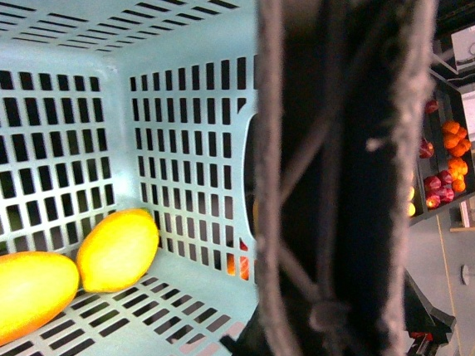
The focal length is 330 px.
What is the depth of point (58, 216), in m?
0.284
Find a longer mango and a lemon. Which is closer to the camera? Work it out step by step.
Longer mango: at (29, 290), depth ≈ 23.8 cm
Lemon: at (119, 250), depth ≈ 28.7 cm
Comparison: 23.8 < 28.7
Answer: longer mango
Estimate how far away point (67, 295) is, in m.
0.262
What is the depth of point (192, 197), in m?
0.302
